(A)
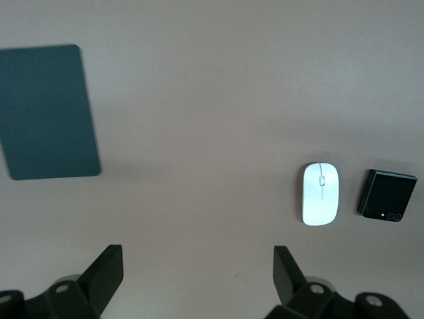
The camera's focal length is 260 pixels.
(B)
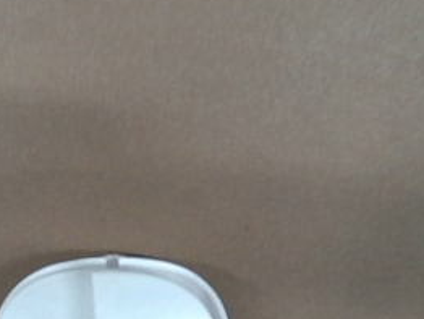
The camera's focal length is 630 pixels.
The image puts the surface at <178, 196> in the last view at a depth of 0.14 meters.
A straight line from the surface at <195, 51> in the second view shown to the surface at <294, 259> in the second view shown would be 0.05 meters long.
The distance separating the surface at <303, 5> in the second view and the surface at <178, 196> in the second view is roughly 0.05 meters.
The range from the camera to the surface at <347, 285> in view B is 0.15 meters.
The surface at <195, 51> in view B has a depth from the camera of 0.14 meters.
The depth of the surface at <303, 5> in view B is 0.14 meters.
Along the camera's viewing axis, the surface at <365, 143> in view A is 0.42 meters out.
